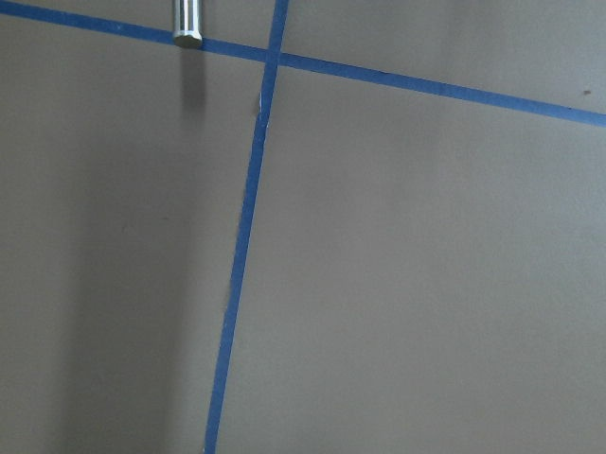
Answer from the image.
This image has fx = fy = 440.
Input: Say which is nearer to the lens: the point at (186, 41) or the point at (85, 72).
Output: point at (186, 41)
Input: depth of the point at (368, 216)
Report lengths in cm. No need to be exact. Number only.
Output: 35
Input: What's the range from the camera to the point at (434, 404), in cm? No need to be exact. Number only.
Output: 37
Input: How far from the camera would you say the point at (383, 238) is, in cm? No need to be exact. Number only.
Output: 36
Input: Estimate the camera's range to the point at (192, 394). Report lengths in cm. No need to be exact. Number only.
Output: 35
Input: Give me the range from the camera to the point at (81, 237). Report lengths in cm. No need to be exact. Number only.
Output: 34
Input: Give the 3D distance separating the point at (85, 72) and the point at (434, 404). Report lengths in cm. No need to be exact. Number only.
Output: 38
